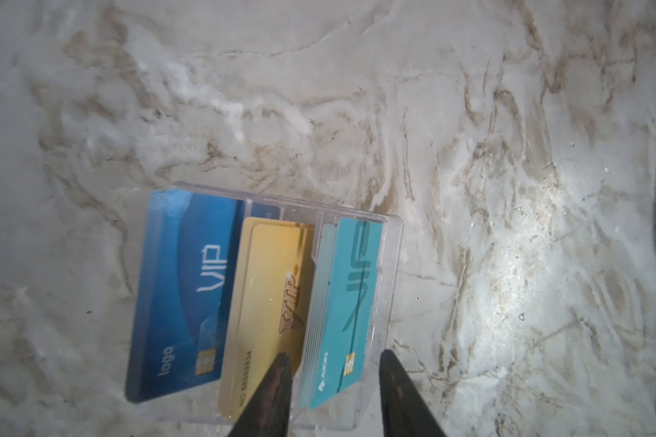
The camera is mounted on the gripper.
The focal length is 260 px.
<question>Sweeping your eyes across this photo in one direction, from which side, right or left, should you start so that the teal card at pixel (346, 297) is seen before the blue card at pixel (180, 289)?
Options: right | left</question>
<answer>right</answer>
<question>If the column index for the teal card at pixel (346, 297) were accidentally copied from the blue card at pixel (180, 289), would it be too large or too small, with columns numbered left to right?
Options: too large | too small</question>
<answer>too small</answer>
